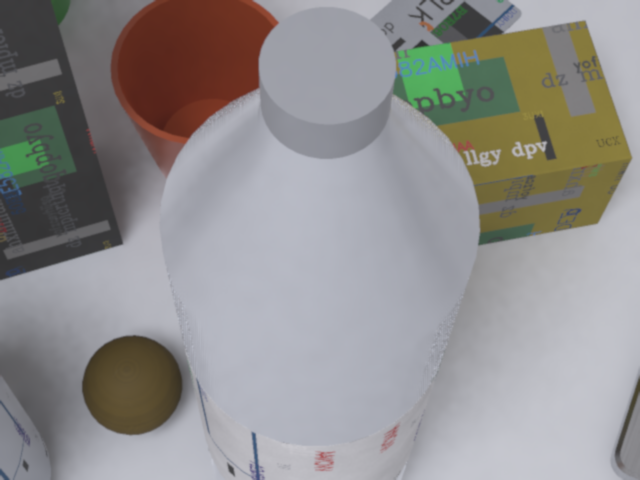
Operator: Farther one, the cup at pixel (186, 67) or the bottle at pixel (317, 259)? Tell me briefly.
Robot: The cup, I'd say.
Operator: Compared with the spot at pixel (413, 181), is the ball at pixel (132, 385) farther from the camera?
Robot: yes
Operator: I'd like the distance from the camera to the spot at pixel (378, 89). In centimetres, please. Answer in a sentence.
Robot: That's 27.6 centimeters.
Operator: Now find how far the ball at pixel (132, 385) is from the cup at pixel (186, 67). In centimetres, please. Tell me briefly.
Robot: Roughly 16.2 centimeters.
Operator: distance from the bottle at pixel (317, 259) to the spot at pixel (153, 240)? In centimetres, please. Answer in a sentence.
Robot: It comes to 30.1 centimeters.
